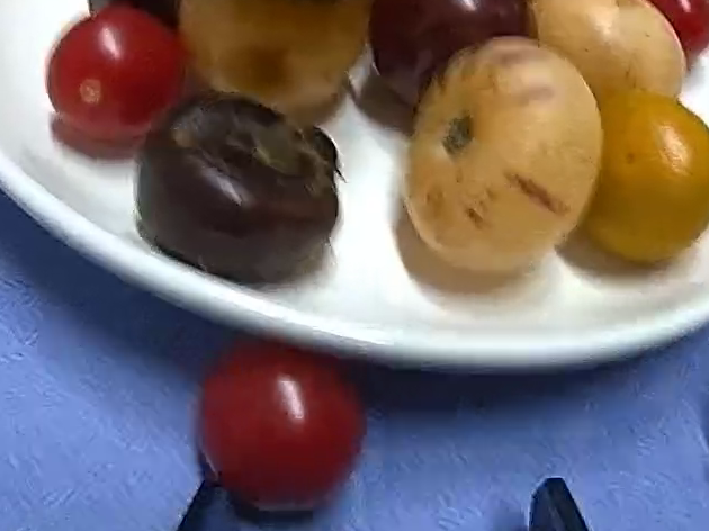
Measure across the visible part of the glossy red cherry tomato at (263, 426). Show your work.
Actual size: about 2.8 cm
Opposite edges: (197, 408), (359, 452)
Size in pixels = sqrt((359 - 197)^2 + (452 - 408)^2) = 168 px
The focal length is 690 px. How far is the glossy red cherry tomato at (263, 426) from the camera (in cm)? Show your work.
Distance from the camera = focal length * actual size / size in pixels = 690 * 2.8 / 168 = 11.5 cm
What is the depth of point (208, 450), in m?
0.114
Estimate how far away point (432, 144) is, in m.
0.129
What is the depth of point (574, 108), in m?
0.121
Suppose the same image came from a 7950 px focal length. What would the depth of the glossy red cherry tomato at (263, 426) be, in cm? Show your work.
Distance from the camera = focal length * actual size / size in pixels = 7950 * 2.8 / 168 = 132.5 cm
